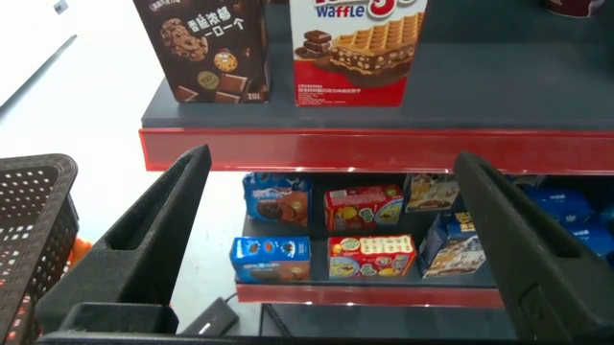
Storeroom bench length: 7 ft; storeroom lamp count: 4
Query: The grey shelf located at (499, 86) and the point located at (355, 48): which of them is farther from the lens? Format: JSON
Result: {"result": "grey shelf"}
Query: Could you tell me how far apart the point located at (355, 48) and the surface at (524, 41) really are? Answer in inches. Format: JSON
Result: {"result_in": 10.3}
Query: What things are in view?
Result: Shelves, snack boxes, a brown basket and dark gripper fingers are in view.
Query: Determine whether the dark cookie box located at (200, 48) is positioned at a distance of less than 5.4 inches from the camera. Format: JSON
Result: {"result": false}
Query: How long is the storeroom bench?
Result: 7 ft
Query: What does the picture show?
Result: A gripper's two dark fingers are in front of red-edged shelves stocked with boxed snacks, with a brown basket at the left.
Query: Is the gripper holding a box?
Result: No, there is nothing between its fingers.
